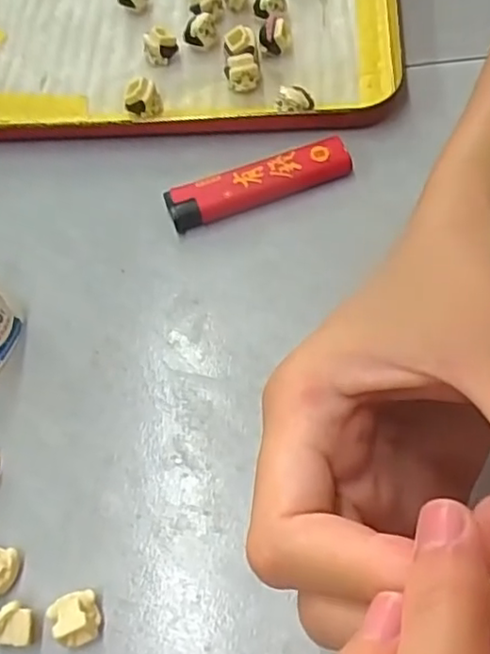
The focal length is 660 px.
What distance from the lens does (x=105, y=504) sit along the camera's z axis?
0.741ft

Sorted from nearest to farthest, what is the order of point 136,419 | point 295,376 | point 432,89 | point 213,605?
point 295,376, point 213,605, point 136,419, point 432,89

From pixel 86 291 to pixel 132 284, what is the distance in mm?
19

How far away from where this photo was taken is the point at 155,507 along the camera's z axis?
0.225m

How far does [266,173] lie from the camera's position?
274mm

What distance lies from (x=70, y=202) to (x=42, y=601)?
0.534 feet

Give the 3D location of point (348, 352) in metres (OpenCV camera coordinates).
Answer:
(0.025, 0.006, 0.161)

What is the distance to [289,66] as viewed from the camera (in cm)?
31.1

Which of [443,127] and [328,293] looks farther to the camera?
[443,127]

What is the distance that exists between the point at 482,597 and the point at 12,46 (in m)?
0.327

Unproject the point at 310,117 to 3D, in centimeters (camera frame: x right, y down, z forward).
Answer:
(2.8, -9.1, 28.5)

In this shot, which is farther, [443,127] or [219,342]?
[443,127]

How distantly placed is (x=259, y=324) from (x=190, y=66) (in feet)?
0.468

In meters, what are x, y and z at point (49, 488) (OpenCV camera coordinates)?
(-0.069, 0.057, 0.230)

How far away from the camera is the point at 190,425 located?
238mm

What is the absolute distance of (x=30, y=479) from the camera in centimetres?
23.1

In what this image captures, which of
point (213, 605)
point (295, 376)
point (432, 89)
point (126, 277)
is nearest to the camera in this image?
point (295, 376)

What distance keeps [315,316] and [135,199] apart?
0.315 ft

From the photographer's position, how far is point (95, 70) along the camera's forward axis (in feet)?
1.049

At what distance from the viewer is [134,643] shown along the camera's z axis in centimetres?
20.6

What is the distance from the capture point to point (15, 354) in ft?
0.832

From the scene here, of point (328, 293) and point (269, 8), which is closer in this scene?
point (328, 293)

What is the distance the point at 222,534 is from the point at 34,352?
0.101 metres
